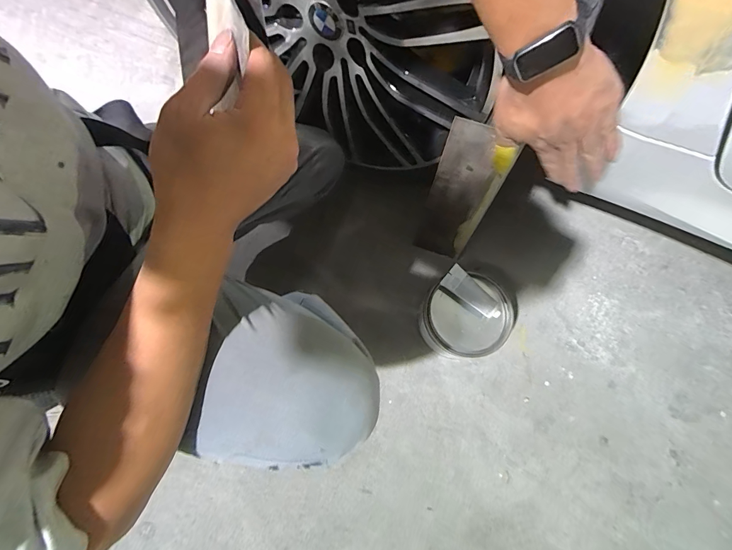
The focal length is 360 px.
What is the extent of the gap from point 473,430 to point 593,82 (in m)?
0.564

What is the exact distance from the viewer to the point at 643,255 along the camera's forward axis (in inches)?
28.76

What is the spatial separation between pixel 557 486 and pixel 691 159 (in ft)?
1.785

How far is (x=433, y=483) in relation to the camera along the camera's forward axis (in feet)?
2.032

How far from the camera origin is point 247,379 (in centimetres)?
26.3

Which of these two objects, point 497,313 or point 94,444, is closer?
point 94,444

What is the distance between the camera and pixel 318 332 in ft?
0.969

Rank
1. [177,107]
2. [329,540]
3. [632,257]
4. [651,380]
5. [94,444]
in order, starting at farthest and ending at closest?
[632,257] > [651,380] > [329,540] > [94,444] > [177,107]

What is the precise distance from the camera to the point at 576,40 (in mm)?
251

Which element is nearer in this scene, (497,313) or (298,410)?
(298,410)

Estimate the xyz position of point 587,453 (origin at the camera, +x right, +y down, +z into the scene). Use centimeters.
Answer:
(39.3, 31.7, 63.2)

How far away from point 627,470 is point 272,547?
62.4 centimetres

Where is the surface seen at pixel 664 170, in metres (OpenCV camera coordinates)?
(0.379, -0.132, 0.451)

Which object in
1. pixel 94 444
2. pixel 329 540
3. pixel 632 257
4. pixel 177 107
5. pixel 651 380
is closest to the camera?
pixel 177 107

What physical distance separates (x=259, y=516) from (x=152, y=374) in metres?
0.507

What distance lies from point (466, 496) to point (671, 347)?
481 mm

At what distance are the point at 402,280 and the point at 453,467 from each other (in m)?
0.352

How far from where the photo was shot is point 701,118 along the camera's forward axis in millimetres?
348

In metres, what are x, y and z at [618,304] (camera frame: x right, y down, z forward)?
(0.502, 0.058, 0.709)

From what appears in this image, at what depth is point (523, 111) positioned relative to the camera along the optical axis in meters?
0.326

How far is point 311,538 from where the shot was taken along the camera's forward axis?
1.973ft

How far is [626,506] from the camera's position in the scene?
0.605 metres
